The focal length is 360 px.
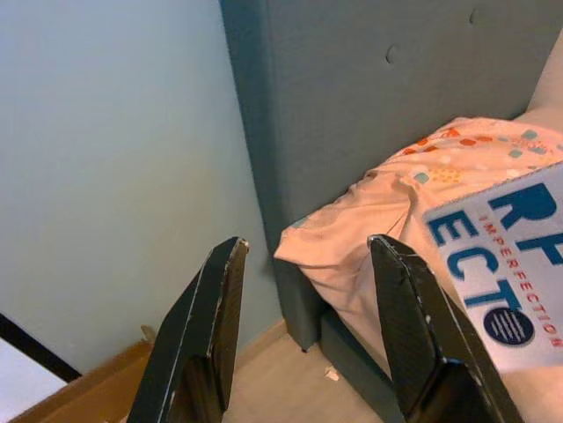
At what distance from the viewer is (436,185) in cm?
56.3

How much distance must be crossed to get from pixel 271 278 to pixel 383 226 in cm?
34.9

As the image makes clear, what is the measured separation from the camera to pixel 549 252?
0.258 metres

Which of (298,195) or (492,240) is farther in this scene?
(298,195)

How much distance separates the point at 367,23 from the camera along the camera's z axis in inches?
18.45

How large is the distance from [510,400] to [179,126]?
18.46 inches

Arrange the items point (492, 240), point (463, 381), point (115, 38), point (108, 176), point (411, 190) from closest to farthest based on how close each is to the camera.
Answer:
point (463, 381) < point (492, 240) < point (115, 38) < point (108, 176) < point (411, 190)

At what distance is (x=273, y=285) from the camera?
0.828 meters

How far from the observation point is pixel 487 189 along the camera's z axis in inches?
11.05

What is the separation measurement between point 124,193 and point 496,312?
1.447ft

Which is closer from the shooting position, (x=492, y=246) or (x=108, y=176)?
(x=492, y=246)

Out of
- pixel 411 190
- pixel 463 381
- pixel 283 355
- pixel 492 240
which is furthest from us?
pixel 283 355

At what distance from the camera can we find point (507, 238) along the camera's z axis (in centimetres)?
27.6

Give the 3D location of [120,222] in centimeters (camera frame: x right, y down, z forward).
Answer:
(-23.3, 1.7, 49.9)

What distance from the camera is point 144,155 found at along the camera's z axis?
1.526 ft

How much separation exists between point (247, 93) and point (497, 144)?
1.516 feet

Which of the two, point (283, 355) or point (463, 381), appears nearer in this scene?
point (463, 381)

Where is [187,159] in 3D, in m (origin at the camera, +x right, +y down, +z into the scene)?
(-0.140, -0.072, 0.506)

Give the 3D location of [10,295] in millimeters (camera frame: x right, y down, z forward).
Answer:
(-355, 110, 459)

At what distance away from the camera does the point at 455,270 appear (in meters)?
0.305

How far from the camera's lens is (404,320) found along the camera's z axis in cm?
8.2

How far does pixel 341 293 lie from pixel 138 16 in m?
0.449

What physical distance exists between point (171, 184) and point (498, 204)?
406 millimetres
